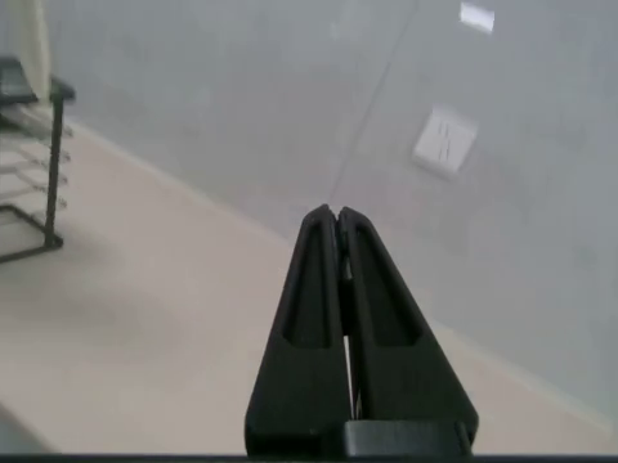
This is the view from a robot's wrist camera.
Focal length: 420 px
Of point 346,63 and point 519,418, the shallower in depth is point 519,418.
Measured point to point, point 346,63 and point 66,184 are 21.1 inches apart.
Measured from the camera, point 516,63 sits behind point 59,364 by 9.0 inches.
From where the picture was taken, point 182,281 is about 23.9 inches away.
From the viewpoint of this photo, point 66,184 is 28.4 inches away.
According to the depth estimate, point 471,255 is 27.7 inches from the camera.
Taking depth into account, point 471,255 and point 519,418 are 10.2 inches apart.
